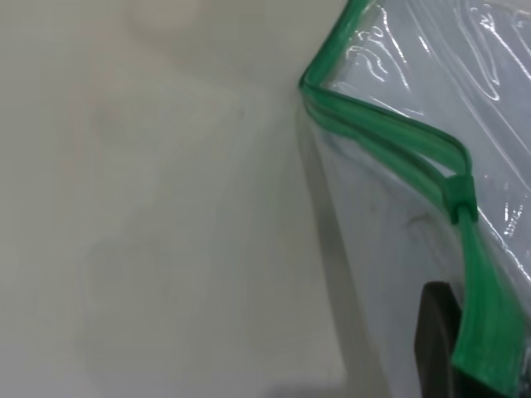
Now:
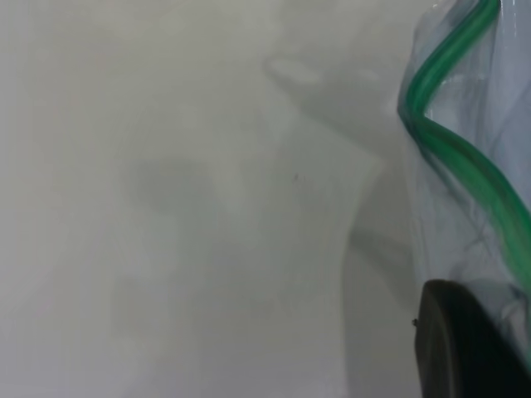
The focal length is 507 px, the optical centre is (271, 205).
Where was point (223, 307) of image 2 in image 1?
[178, 273]
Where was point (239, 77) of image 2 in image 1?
[162, 15]
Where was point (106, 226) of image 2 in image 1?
[39, 204]
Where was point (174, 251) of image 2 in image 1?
[118, 221]
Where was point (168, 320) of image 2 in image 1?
[122, 296]
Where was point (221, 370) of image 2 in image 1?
[185, 339]
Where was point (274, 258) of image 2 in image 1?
[226, 213]
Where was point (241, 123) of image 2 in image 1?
[171, 67]
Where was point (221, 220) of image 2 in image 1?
[163, 181]
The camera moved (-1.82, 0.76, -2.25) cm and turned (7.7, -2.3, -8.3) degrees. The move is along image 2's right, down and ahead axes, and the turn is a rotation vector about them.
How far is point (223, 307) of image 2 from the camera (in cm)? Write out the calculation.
Match in image 1: (178, 273)
Lens distortion: small
Corrected for the turn = (178, 273) rotated by (-7.7, 2.3, 8.3) degrees = (183, 330)
Shift in x = 183 - 223 = -40 px
Pixels from centre = 183 - 271 = -88 px
Depth = (focal length * move right - pixels from centre * move ahead) / shift = (507 * (-1.82) - (-88) * (-2.25)) / (-40) = (-922.74 - 198) / (-40) = -1120.74 / (-40) = 28.0 cm
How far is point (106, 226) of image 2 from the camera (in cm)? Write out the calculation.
Match in image 1: (39, 204)
Lens distortion: small
Corrected for the turn = (39, 204) rotated by (-7.7, 2.3, 8.3) degrees = (60, 240)
Shift in x = 60 - 106 = -46 px
Pixels from centre = 60 - 271 = -211 px
Depth = (focal length * move right - pixels from centre * move ahead) / shift = (507 * (-1.82) - (-211) * (-2.25)) / (-46) = (-922.74 - 474.75) / (-46) = -1397.49 / (-46) = 30.4 cm
